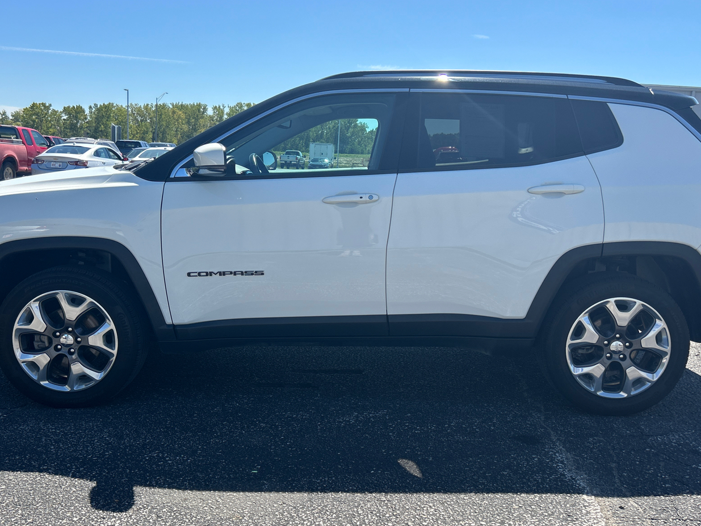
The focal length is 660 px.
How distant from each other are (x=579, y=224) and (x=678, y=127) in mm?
837

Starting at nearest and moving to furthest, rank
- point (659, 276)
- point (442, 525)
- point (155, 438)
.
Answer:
1. point (442, 525)
2. point (155, 438)
3. point (659, 276)

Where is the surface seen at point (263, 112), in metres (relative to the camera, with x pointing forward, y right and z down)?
(3.72, -0.49, -0.85)

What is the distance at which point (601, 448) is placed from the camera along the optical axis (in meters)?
3.43

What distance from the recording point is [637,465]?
325cm

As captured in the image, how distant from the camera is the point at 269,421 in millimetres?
3626

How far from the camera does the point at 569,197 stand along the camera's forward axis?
3.65m

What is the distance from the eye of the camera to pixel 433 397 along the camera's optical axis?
4042 mm

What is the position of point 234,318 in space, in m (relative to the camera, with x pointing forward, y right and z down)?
(3.69, -0.65, 0.31)

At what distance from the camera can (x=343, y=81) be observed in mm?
3815

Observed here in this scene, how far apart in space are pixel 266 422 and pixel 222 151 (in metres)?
1.48

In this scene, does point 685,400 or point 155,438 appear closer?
point 155,438

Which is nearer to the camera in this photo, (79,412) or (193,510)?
(193,510)

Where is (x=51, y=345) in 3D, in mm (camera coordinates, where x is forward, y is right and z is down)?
(3721, -1697, 469)

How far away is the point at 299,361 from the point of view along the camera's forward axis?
15.2ft

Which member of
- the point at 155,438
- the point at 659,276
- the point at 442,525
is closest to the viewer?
the point at 442,525

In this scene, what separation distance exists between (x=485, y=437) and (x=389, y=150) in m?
1.65

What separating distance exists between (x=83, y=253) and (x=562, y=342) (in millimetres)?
2817

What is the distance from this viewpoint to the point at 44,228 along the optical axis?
360 cm

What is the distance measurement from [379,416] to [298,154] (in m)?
1.55

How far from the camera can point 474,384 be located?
4.32m

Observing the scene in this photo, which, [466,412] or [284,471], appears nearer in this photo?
[284,471]

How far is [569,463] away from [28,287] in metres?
3.02
